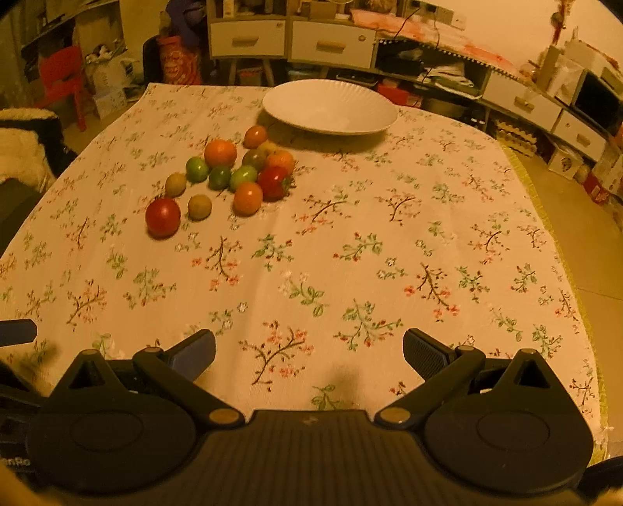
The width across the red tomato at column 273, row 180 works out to 33 mm.
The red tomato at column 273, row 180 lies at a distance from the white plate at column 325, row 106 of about 241 mm.
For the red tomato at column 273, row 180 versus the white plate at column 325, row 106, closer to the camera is the red tomato.
